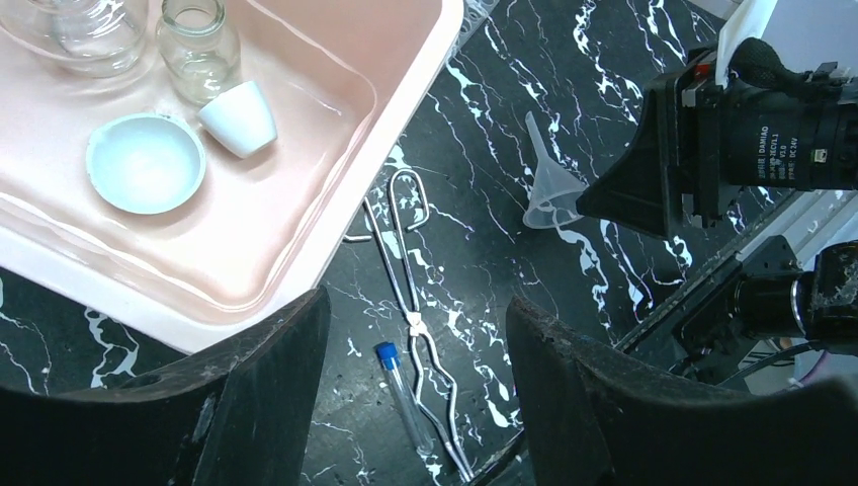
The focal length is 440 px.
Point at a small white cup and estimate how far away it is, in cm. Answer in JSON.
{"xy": [240, 116], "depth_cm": 27.5}
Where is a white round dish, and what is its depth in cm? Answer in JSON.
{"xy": [145, 162], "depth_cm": 27.5}
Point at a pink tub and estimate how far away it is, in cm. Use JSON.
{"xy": [405, 96], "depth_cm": 19.7}
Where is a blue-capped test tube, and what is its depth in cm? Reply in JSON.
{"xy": [402, 395], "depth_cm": 31.6}
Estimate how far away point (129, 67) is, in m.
0.290
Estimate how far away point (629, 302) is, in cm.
40.4
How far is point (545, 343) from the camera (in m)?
0.100
